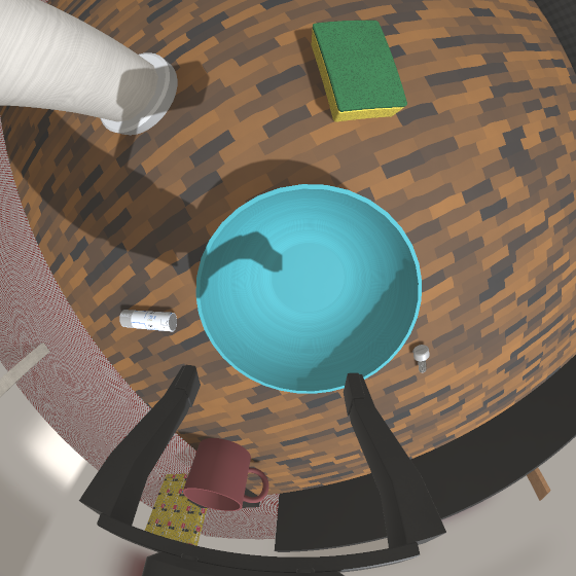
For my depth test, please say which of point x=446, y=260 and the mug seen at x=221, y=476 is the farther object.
the mug seen at x=221, y=476

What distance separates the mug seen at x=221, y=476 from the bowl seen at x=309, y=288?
29.3 centimeters

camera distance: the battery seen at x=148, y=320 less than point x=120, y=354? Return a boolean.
true

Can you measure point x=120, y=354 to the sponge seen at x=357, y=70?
41.8 centimeters

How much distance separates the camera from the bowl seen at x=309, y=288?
24.5 centimeters

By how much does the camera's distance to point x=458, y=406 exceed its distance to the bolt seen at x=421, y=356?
5.7 centimeters

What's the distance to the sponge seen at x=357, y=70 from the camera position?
14.1 centimeters

